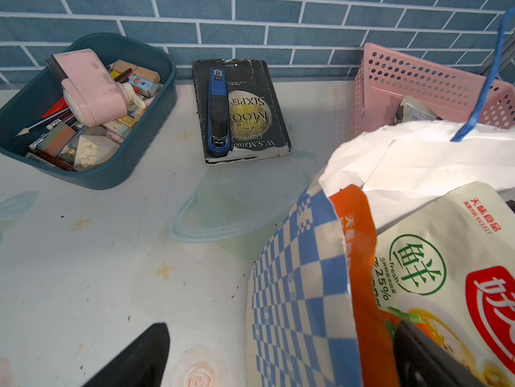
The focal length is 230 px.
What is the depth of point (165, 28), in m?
0.397
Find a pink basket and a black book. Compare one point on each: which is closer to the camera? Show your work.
Pink basket: pixel (393, 74), depth ≈ 51.7 cm
Black book: pixel (260, 140), depth ≈ 40.6 cm
Depths: 40.6 < 51.7
Answer: black book
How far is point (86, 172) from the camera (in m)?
0.293
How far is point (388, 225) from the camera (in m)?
0.214
